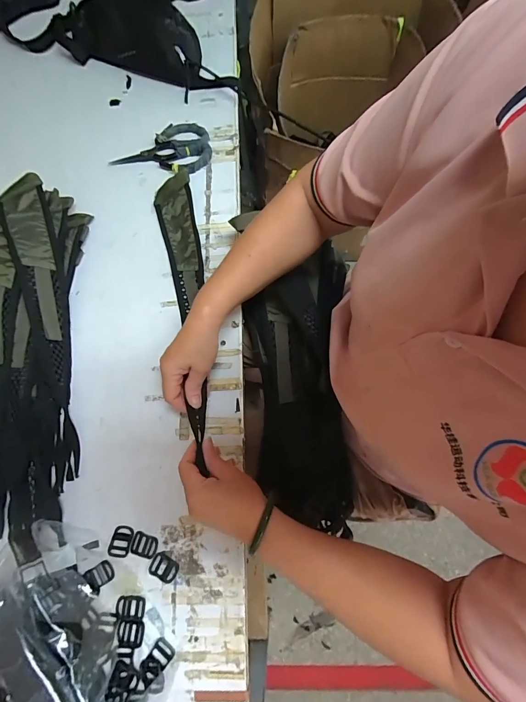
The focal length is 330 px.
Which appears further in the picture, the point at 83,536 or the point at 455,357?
the point at 83,536

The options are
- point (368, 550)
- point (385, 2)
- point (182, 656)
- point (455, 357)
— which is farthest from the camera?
point (385, 2)

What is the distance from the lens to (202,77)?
638 mm

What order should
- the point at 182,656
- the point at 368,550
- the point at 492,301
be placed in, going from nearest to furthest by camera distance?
the point at 492,301 → the point at 368,550 → the point at 182,656

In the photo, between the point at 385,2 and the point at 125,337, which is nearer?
the point at 125,337

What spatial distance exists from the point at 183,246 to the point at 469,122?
1.404ft

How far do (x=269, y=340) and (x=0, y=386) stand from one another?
0.395 m

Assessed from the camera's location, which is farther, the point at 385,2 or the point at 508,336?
the point at 385,2

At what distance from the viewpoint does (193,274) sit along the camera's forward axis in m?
0.529

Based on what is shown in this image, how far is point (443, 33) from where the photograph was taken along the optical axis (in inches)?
39.68

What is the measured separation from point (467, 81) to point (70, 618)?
25.20 inches

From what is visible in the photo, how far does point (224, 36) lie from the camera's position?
69.1 centimetres

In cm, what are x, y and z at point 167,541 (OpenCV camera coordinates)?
(-12.6, 25.3, 44.0)

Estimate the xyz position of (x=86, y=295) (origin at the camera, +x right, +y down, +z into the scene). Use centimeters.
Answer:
(-28.6, -9.0, 54.1)

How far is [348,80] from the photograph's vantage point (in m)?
1.235

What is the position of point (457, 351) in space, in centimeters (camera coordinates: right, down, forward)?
(13.3, 0.0, 22.8)

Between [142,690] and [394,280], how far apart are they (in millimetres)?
531

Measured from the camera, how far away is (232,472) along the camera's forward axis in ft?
1.208

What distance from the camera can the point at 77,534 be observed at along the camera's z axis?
0.444 meters

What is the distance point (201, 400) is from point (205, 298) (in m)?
0.132

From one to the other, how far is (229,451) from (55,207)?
19.17 inches

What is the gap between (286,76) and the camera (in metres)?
1.158

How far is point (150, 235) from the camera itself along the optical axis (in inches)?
22.32
